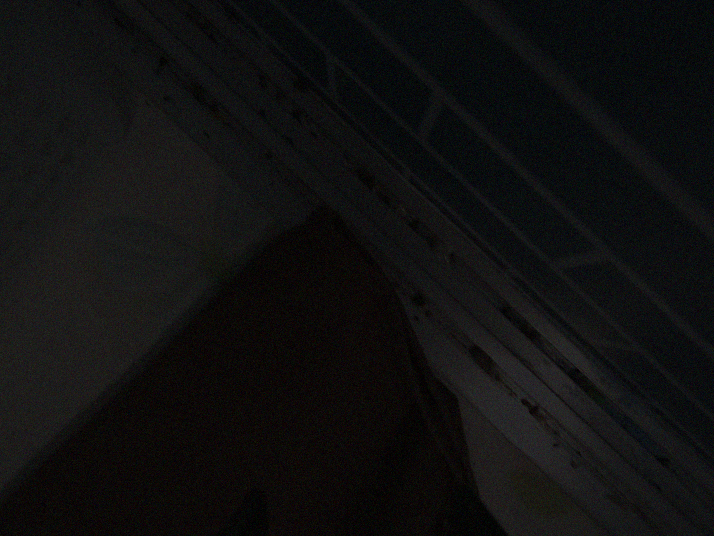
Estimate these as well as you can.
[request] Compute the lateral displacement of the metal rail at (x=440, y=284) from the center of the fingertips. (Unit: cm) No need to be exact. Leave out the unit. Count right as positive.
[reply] 5
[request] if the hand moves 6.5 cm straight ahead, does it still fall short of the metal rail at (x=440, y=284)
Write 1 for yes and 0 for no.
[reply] 1
